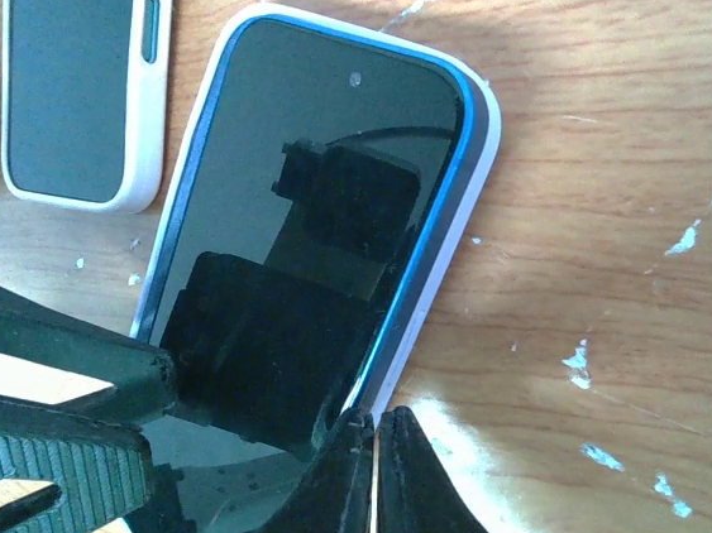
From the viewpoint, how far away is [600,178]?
90mm

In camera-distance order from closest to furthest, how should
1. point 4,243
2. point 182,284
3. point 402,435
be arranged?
point 402,435
point 182,284
point 4,243

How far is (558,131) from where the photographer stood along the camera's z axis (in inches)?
3.68

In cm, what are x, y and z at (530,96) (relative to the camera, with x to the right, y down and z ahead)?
(3.4, -3.4, 9.6)

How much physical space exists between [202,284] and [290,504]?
7.9 cm

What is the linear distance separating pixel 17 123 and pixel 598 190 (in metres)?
0.184

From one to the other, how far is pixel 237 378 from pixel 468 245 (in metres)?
0.065

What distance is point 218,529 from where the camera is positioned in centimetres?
12.8

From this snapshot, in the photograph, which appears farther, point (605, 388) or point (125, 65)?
point (125, 65)

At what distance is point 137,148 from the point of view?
0.457 ft

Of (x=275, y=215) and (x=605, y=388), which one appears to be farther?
(x=275, y=215)

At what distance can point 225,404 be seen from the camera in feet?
0.412

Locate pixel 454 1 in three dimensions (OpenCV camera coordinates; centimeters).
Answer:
(2.1, -5.6, 10.2)

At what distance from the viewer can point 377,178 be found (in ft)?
0.332

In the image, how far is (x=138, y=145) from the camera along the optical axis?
0.458 feet

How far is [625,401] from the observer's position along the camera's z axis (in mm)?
90

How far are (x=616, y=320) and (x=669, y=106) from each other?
39mm

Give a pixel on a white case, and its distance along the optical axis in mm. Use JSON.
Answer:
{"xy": [467, 197], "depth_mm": 97}
